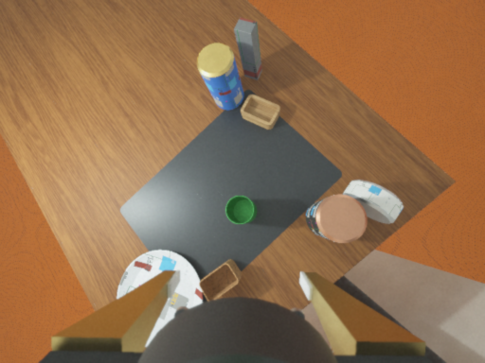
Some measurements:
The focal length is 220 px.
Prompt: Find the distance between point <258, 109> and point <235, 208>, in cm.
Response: 21.7

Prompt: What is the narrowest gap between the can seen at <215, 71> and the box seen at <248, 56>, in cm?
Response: 2.6

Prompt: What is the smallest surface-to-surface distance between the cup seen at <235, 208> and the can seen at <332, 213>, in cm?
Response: 9.3

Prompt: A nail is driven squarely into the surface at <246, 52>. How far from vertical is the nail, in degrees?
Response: 90

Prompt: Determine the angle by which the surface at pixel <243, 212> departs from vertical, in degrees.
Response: 90

